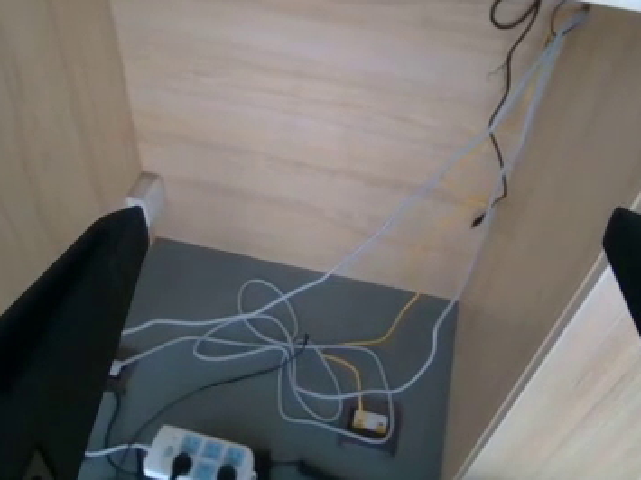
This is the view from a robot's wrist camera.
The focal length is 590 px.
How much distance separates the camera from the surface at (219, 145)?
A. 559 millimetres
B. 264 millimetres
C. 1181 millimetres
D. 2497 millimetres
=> C
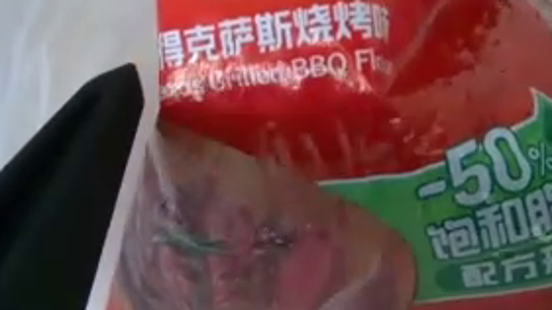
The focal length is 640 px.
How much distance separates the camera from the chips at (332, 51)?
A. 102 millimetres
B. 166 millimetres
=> A
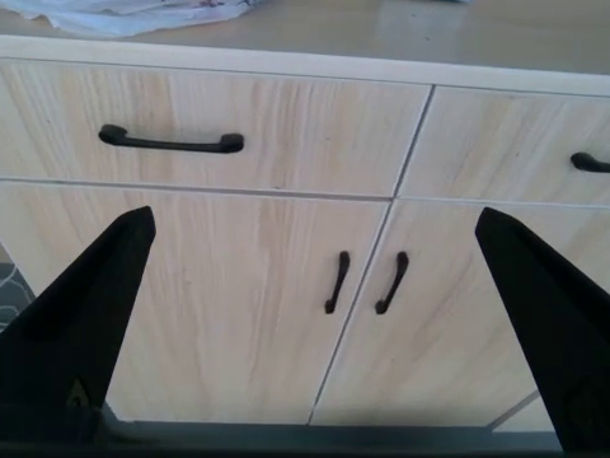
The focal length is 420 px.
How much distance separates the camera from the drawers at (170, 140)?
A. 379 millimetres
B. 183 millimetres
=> A
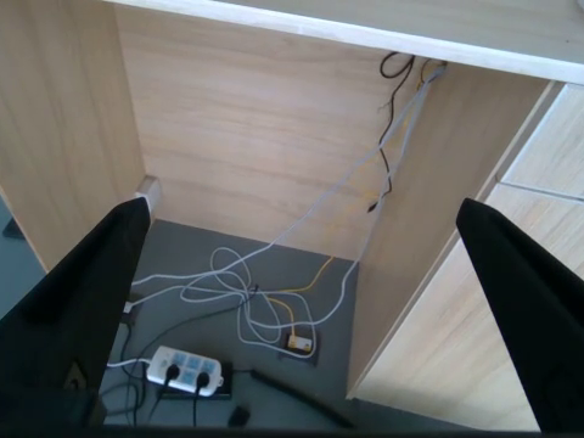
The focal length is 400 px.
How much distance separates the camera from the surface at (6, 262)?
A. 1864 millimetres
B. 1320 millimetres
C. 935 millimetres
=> B
